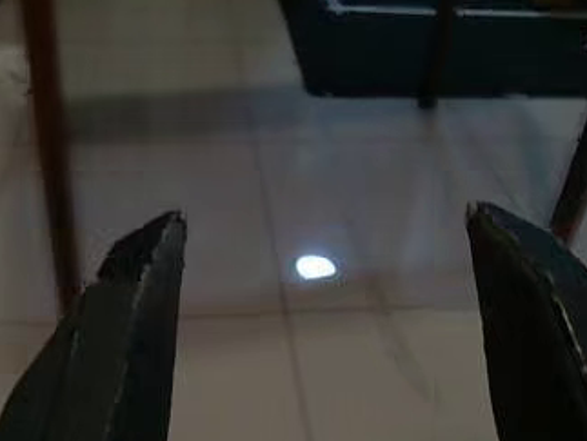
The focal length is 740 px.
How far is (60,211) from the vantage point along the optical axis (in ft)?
3.241

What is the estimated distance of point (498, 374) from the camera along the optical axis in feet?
0.343

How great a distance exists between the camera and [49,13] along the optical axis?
32.65 inches

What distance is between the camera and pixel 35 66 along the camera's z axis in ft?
2.823

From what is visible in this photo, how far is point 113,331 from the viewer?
0.080 meters

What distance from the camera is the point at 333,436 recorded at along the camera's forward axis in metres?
1.050

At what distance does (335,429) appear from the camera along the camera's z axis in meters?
1.057

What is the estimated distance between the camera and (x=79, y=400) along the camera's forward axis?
74mm

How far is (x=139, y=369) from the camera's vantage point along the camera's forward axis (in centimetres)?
8.0
